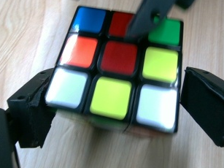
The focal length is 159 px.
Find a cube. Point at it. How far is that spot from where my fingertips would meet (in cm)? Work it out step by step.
Where the fingertips would meet: pixel (117, 73), depth ≈ 10.8 cm
Cube: pixel (116, 71), depth ≈ 6.3 cm
Ahead = object depth − fingertip depth = 6.3 − 10.8 = -4.5 cm
Right of the fingertips ≈ -0.2 cm
Down from the fingertips ≈ 0.1 cm
Straight-line distance = √(ahead² + right² + down²) = √((-4.5)² + (-0.2)² + 0.1²) = 4.5 cm
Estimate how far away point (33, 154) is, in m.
0.109
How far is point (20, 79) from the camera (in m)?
0.130
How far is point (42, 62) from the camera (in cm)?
13.6
